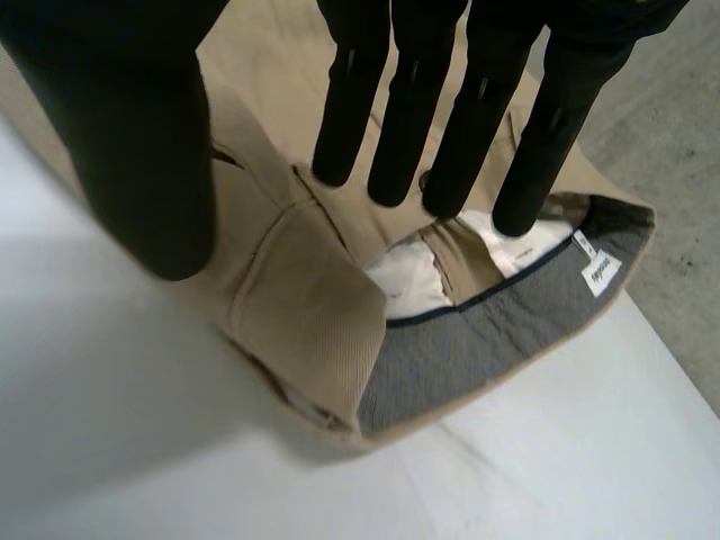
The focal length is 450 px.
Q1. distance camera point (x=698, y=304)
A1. I'd say 0.539 m.

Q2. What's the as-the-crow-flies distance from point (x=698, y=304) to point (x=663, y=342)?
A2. Somewhere around 0.062 m.

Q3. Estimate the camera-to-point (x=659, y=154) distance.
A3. It's 0.558 m away.

